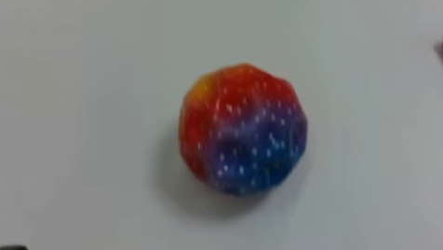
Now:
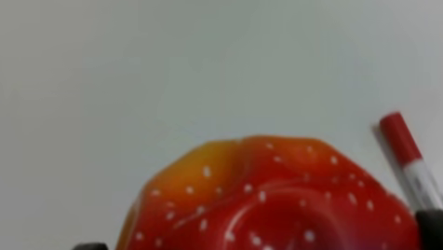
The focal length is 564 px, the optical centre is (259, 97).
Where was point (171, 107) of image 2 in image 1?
[207, 49]
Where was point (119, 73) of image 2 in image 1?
[149, 18]
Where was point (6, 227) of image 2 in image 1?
[45, 187]
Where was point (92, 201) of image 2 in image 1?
[132, 154]
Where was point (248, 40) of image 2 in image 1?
out of view
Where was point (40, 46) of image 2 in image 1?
out of view
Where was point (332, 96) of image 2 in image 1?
[386, 18]
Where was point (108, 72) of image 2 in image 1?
[137, 18]
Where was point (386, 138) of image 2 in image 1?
out of view
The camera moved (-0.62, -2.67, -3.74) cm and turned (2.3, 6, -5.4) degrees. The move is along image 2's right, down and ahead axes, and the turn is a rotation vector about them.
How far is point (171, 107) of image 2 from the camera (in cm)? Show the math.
In image 1: (207, 49)
Lens distortion: small
With the camera's turn undone = (207, 49) rotated by (-2.3, -6, 5.4) degrees = (151, 64)
Parallax in y = 64 - 107 = -43 px
Pixels from centre = 64 - 97 = -33 px
Depth = (focal length · move down - pixels from centre · move ahead) / parallax = (564 · (-2.67) - (-33) · (-3.74)) / (-43) = (-1505.88 - 123.42) / (-43) = -1629.3 / (-43) = 37.9 cm
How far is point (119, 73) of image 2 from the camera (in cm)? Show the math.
In image 1: (149, 18)
Lens distortion: small
With the camera's turn undone = (149, 18) rotated by (-2.3, -6, 5.4) degrees = (94, 26)
Parallax in y = 26 - 73 = -47 px
Pixels from centre = 26 - 97 = -71 px
Depth = (focal length · move down - pixels from centre · move ahead) / parallax = (564 · (-2.67) - (-71) · (-3.74)) / (-47) = (-1505.88 - 265.54) / (-47) = -1771.42 / (-47) = 37.7 cm
